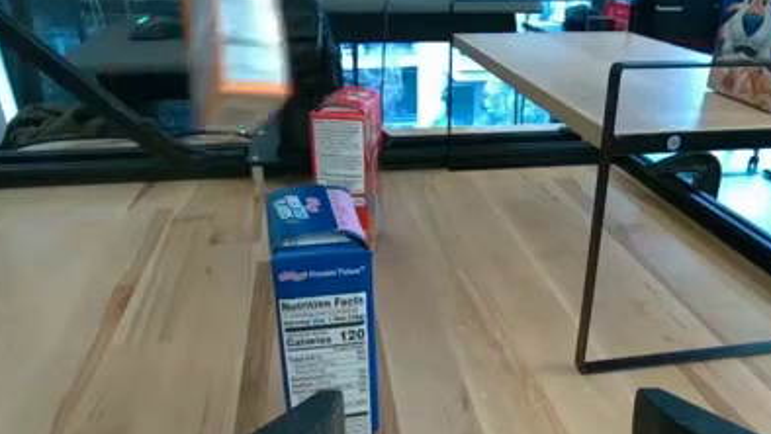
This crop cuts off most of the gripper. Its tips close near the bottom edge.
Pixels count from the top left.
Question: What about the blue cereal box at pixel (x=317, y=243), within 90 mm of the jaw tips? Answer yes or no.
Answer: no

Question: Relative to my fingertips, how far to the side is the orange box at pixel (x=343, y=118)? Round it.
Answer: It comes to 8 cm left.

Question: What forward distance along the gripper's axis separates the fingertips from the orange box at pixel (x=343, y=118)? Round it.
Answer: Approximately 38 cm.

